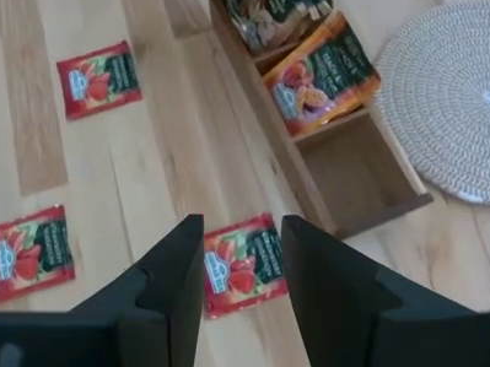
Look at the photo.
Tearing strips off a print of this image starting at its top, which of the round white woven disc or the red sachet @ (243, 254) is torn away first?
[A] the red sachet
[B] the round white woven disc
[B]
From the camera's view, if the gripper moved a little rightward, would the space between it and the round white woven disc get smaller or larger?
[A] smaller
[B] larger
[A]
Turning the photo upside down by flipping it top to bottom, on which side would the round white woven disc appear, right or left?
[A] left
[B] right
[B]
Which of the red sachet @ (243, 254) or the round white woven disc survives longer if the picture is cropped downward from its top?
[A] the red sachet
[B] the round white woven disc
[A]
